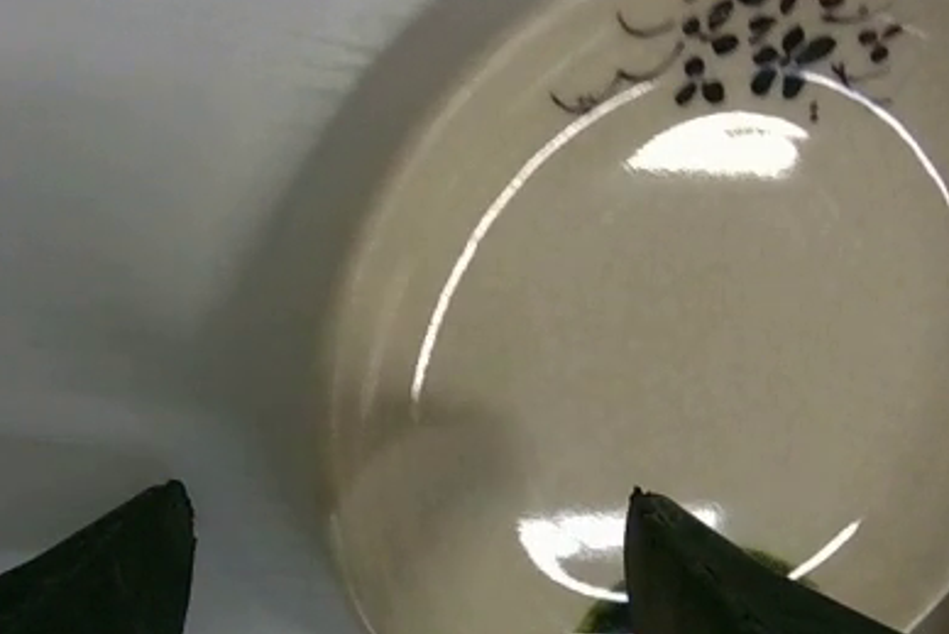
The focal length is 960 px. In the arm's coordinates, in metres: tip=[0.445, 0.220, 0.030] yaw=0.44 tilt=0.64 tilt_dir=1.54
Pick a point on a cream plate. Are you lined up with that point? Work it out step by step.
Cream plate: pixel (727, 241)
Where the gripper would land if lowered vertically: (391, 484)
Gap right in the image ≈ 0.063 m
Gap up in the image ≈ 0.037 m
Image right, in the arm's axes = (cos(yaw), sin(yaw)) = (cos(0.44), sin(0.44)) = (0.905, 0.426)
Image up, in the arm's axes = (-sin(yaw), cos(yaw)) = (-0.426, 0.905)
Move = gap right × image right + gap up × image up = 0.063 × (0.905, 0.426) + 0.037 × (-0.426, 0.905) = (0.041, 0.060) m
Goal = tip + move = (0.445, 0.220) + (0.041, 0.060) = (0.486, 0.280) m
Distance to move = √(0.041² + 0.060²) = 0.073 m
Lined up (within 0.02 m)? 0.073 ≥ 0.02, so no
